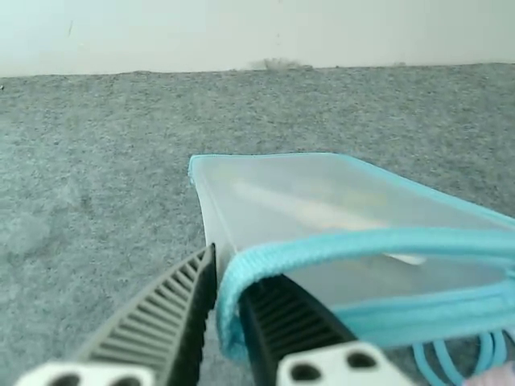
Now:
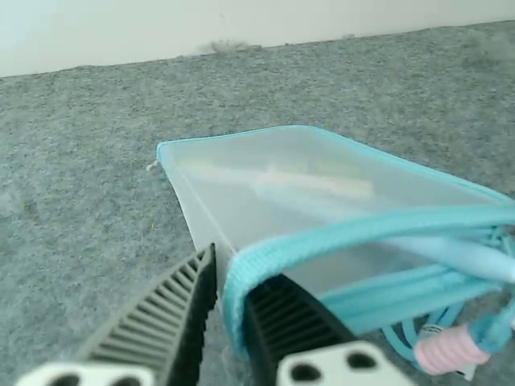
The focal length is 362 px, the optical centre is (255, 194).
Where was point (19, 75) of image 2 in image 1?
[81, 74]
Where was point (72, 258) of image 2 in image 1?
[121, 254]
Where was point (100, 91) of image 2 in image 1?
[156, 96]
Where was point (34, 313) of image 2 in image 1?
[84, 303]
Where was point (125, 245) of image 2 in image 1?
[172, 248]
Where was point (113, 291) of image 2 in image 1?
hidden
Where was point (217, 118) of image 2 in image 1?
[265, 134]
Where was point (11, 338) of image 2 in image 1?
[62, 325]
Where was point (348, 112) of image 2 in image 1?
[396, 140]
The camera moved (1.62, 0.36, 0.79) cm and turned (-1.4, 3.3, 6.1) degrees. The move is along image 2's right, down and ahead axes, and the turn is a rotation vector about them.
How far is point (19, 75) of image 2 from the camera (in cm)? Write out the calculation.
In image 1: (81, 74)
Lens distortion: small
Without the rotation = (81, 74) rotated by (1.4, -3.3, -6.1) degrees = (40, 81)
Disparity in x = 40 - 19 = 21 px
Pixels from centre = 40 - 255 = -215 px
Depth = (focal length * move right - pixels from centre * move ahead) / disparity = (362 * 1.62 - (-215) * 0.79) / 21 = (586.44 - (-169.85)) / 21 = 756.29 / 21 = 36.0 cm
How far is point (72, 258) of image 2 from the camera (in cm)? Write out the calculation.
In image 1: (121, 254)
Lens distortion: small
Without the rotation = (121, 254) rotated by (1.4, -3.3, -6.1) degrees = (104, 261)
Disparity in x = 104 - 72 = 32 px
Pixels from centre = 104 - 255 = -151 px
Depth = (focal length * move right - pixels from centre * move ahead) / disparity = (362 * 1.62 - (-151) * 0.79) / 32 = (586.44 - (-119.29)) / 32 = 705.73 / 32 = 22.1 cm
